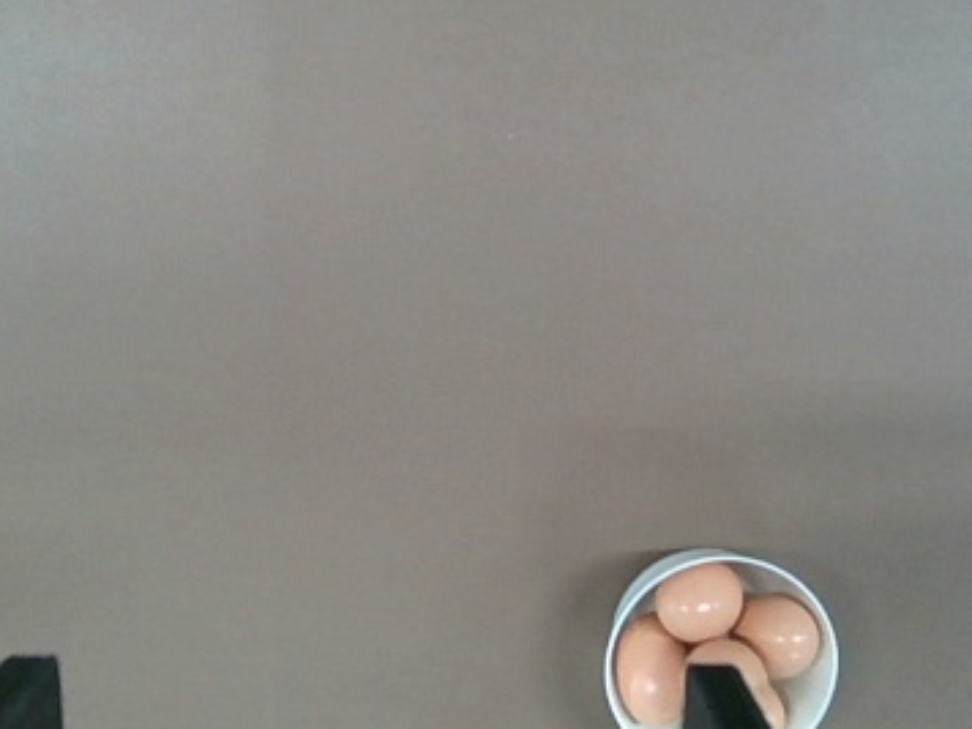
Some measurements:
Q: Is the gripper going to be short of the egg at x=697, y=604 even after moving 200 millimetres in the direction it points?
A) No
B) Yes
A: B
Q: Which one, up or down in the camera frame, makes the tool point straight at the white bowl at x=806, y=694?
A) up
B) down
A: B
Q: I need to center on the white bowl at x=806, y=694. Shift left or right?
A) left
B) right
A: B
Q: Forward distance along the gripper's axis, fingertips to the white bowl at x=806, y=694?
A) 344 millimetres
B) 1647 millimetres
C) 753 millimetres
D) 157 millimetres
A: A
Q: is the egg at x=697, y=604 more right than the gripper fingers
A) No
B) Yes
A: B
